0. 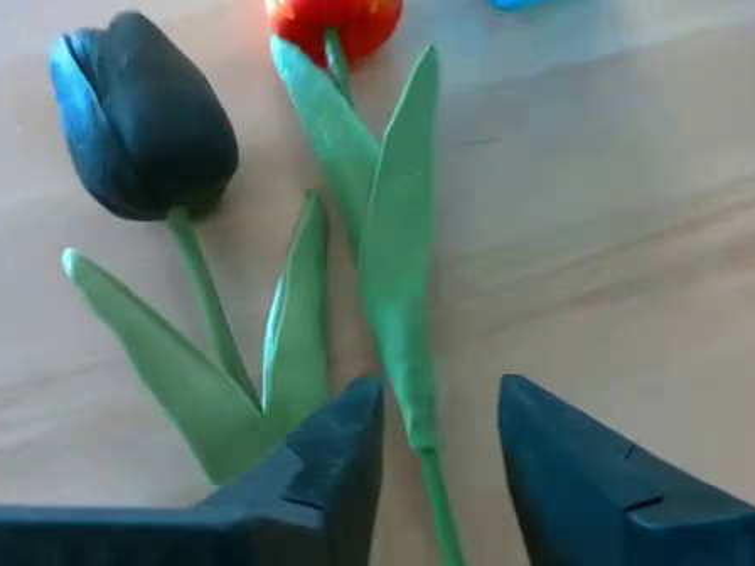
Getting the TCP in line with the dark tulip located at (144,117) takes 2.5 inches to the left and 2.1 inches up.
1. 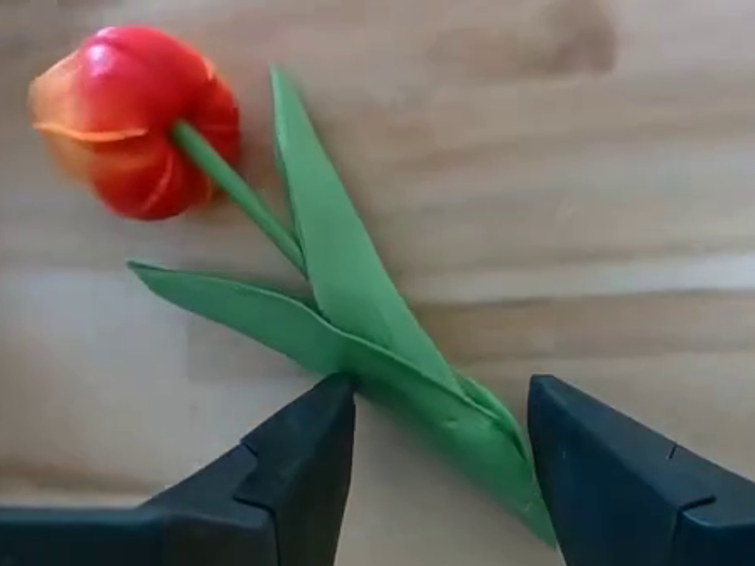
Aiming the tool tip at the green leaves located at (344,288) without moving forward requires 0.8 inches to the left and 0.9 inches up.
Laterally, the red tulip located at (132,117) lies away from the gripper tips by 2.2 inches to the left.
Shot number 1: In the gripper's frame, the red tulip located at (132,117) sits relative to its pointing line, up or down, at 2.1 inches up.
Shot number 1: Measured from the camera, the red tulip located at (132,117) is 3.8 inches away.
